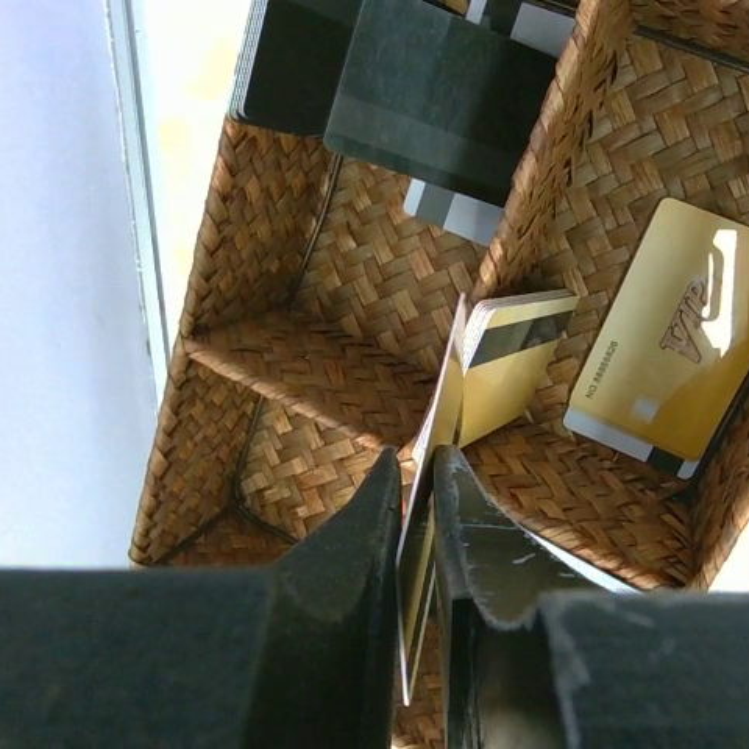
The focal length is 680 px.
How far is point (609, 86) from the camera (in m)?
0.241
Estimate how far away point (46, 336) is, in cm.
32.4
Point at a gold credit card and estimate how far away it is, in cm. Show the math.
Position in the image: (710, 281)
Endpoints: (630, 453), (738, 224)
Span in pixels = sqrt((738 - 630)**2 + (453 - 224)**2) = 253 px
Physical span ~ 9.6 cm
Distance from the camera = focal length * physical span / span in pixels = 680 * 9.6 / 253 = 25.8 cm
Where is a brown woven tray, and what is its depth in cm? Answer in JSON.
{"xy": [330, 281], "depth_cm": 30.6}
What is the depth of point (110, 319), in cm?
35.9
